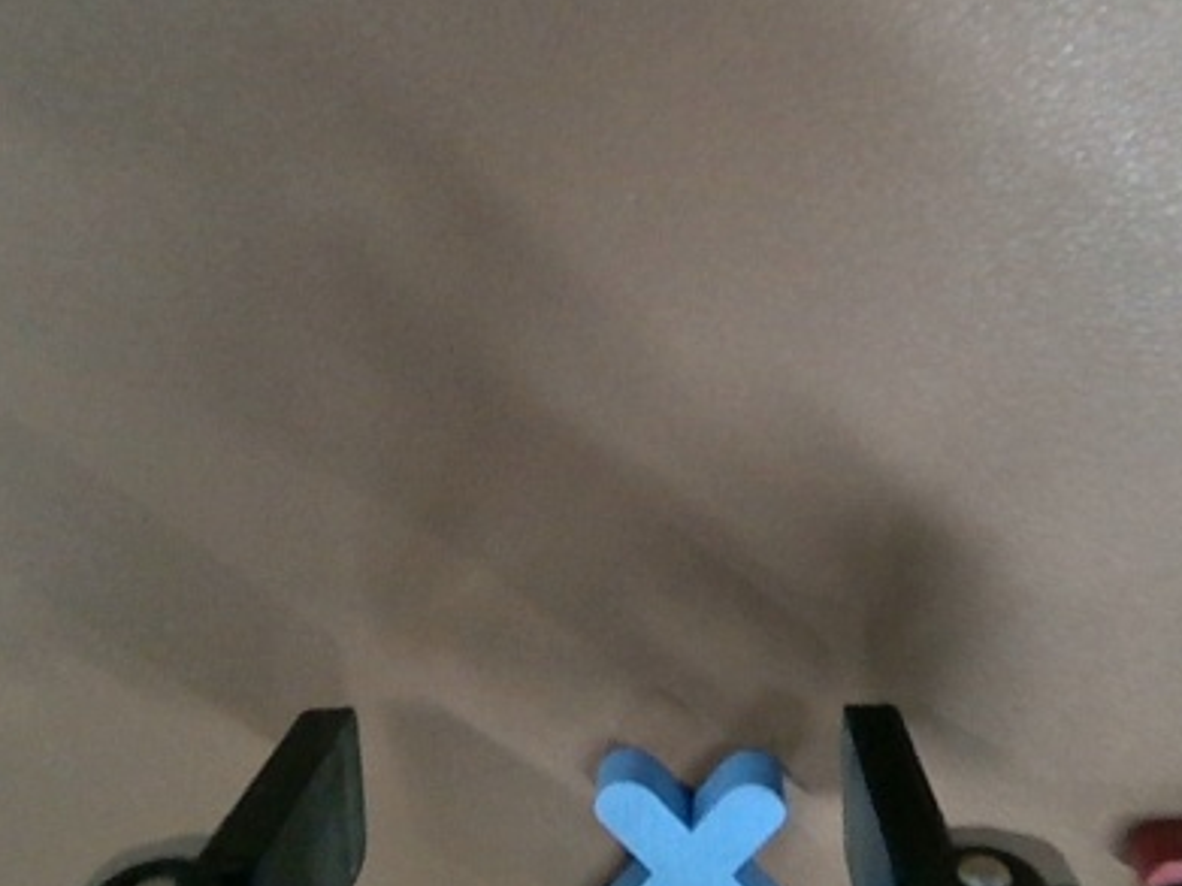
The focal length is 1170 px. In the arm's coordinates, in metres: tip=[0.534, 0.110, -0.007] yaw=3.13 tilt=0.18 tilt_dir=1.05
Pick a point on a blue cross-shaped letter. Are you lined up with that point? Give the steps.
Blue cross-shaped letter: pixel (693, 842)
Going straight down, the gripper lands at: (601, 751)
Gap right in the picture ≈ 0.013 m
Gap up in the picture ≈ -0.008 m
Picture right, in the arm's axes = (cos(yaw), sin(yaw)) = (cos(3.13), sin(3.13)) = (-1.000, 0.012)
Picture up, in the arm's axes = (-sin(yaw), cos(yaw)) = (-0.012, -1.000)
Move = gap right × picture right + gap up × picture up = 0.013 × (-1.000, 0.012) + (-0.008) × (-0.012, -1.000) = (-0.013, 0.008) m
Goal = tip + move = (0.534, 0.110) + (-0.013, 0.008) = (0.521, 0.118) m
Length of the move = √((-0.013)² + 0.008²) = 0.015 m
Lined up (within 0.02 m)? 0.015 < 0.02, so yes
